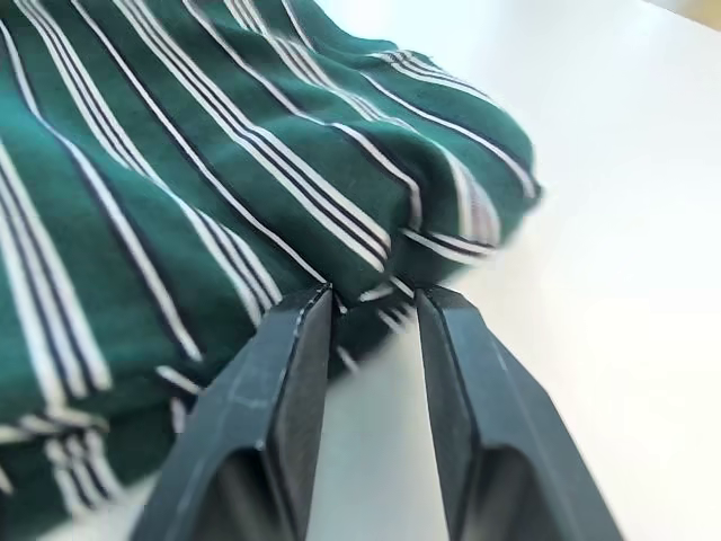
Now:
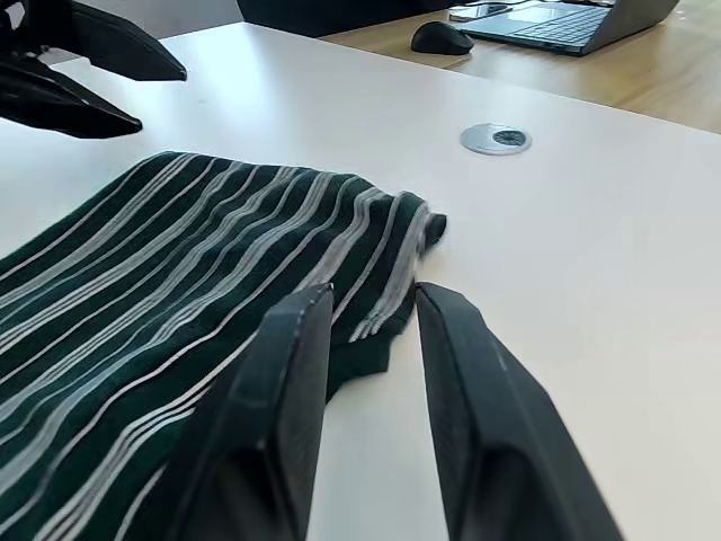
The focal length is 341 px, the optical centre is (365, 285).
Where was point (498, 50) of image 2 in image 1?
out of view
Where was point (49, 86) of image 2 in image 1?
out of view
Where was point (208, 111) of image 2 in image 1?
out of view
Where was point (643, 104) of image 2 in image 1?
out of view
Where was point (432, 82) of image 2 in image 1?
out of view
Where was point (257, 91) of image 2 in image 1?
out of view
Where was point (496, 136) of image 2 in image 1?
out of view
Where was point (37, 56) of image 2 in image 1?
out of view
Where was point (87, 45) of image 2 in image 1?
out of view
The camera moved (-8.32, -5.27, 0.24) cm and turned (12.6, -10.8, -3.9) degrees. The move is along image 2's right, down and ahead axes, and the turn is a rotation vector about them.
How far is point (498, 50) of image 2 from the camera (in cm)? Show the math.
Same point in image 1: out of view, so can't triangulate
Estimated depth ≈ 50.0 cm
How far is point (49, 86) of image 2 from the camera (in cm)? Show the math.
Same point in image 1: out of view, so can't triangulate
Estimated depth ≈ 16.8 cm
